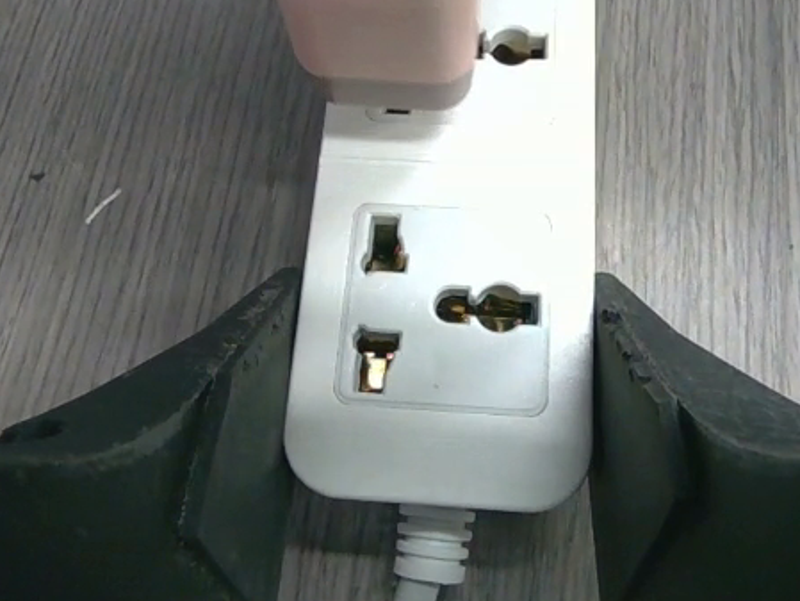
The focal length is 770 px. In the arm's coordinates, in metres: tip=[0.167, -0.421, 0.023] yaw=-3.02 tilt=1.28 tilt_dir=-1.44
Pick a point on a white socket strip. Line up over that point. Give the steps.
White socket strip: pixel (448, 423)
Going straight down, the gripper lands at: (437, 293)
Error right in the picture: about 0.003 m
Error up in the picture: about -0.027 m
Picture right, in the arm's axes = (cos(yaw), sin(yaw)) = (cos(-3.02), sin(-3.02)) = (-0.993, -0.121)
Picture up, in the arm's axes = (-sin(yaw), cos(yaw)) = (0.121, -0.993)
Move = error right * picture right + error up * picture up = 0.003 * (-0.993, -0.121) + (-0.027) * (0.121, -0.993) = (-0.006, 0.026) m
Target = tip + move = (0.167, -0.421) + (-0.006, 0.026) = (0.161, -0.395) m
Length of the move = sqrt((-0.006)^2 + 0.026^2) = 0.027 m
Lined up before the move (within 0.02 m)? 0.027 >= 0.02, so no
